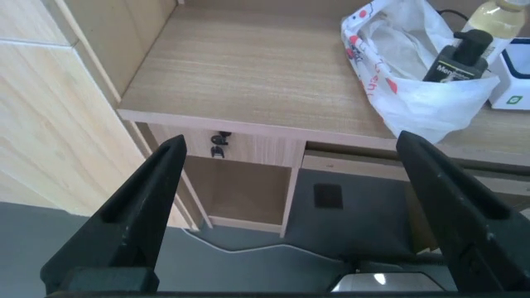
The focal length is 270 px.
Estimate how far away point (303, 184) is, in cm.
114.7
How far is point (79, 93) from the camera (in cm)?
42.1
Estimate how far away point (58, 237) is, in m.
1.014
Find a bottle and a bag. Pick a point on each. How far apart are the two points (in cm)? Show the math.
Bottle: at (459, 65), depth ≈ 37.3 cm
Bag: at (396, 31), depth ≈ 54.3 cm
Offset across the image ≈ 12.4 cm
Depth offset = 54.3 - 37.3 = 17.0 cm
Total distance = √(offset across the image² + depth offset²) = √(12.4² + 17.0²) = 21.0 cm
